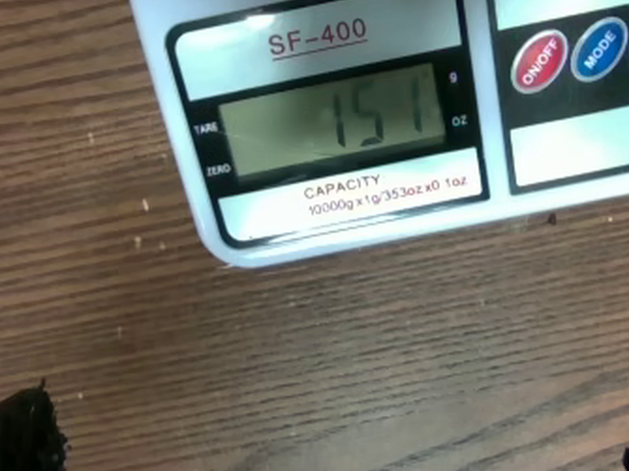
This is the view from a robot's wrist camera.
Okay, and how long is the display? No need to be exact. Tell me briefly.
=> The longest visible dimension of the display is 0.05 m.
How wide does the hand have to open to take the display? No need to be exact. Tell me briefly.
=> The width across the display works out to 0.02 m.
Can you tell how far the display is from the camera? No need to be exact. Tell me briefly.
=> In this image, the depth of the display is roughly 0.15 m.
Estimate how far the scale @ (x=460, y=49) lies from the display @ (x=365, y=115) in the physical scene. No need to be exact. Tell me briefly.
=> The real-world distance between the display @ (x=365, y=115) and the scale @ (x=460, y=49) is approximately 0.03 m.
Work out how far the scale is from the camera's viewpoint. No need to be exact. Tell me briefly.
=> In camera coordinates, the scale has a depth of 0.14 m.
